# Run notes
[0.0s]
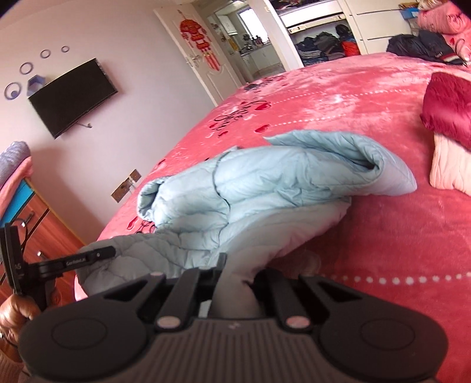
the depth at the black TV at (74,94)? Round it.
1.1 m
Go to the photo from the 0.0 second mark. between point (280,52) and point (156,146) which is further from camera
Point (280,52)
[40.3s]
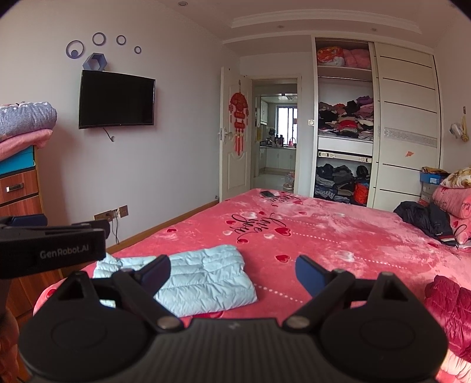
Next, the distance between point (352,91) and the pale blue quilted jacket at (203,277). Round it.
2.8 m
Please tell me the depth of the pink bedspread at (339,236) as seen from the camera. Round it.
0.9 m
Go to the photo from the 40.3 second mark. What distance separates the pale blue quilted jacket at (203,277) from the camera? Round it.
0.5 m
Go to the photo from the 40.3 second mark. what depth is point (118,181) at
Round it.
1.5 m
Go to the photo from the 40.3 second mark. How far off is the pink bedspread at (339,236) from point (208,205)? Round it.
1.9 m
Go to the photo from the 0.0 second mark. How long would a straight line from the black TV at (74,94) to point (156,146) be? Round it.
0.9 m
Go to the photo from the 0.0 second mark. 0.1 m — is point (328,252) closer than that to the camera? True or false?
False
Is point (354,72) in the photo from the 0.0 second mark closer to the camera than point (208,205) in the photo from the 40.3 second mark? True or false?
True
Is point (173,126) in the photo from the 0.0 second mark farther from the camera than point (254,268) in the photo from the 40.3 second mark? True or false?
True
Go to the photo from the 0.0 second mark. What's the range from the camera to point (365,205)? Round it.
0.3 m
